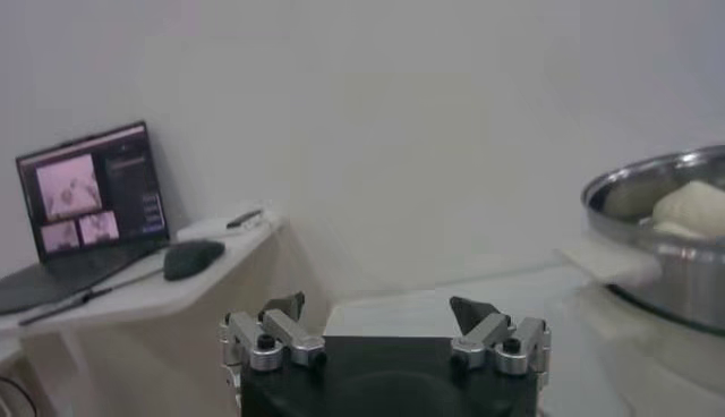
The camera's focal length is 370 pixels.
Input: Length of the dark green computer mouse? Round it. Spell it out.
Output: three inches
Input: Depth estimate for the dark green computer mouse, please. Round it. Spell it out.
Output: twenty inches
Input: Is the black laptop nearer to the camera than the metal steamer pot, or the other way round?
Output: the metal steamer pot
